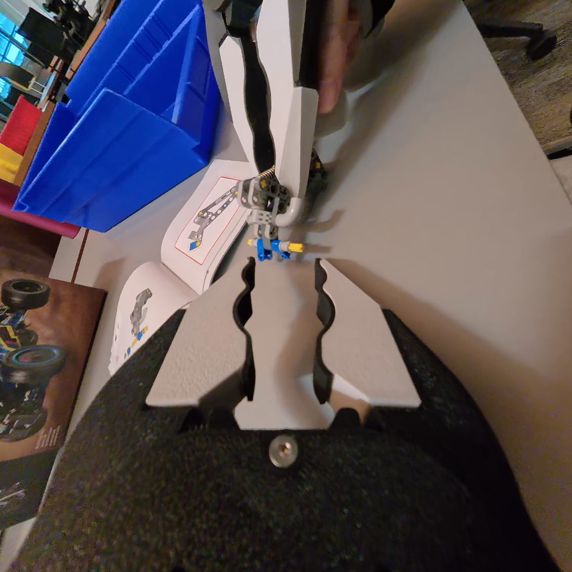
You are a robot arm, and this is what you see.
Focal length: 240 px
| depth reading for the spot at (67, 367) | 288 mm |
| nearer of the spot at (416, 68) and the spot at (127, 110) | the spot at (416, 68) |
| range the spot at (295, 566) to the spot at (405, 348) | 61 mm |
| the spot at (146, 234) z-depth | 316 mm |
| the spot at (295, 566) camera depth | 37 mm |
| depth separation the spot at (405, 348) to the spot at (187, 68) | 172 mm |
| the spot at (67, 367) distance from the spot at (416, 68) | 443 mm |
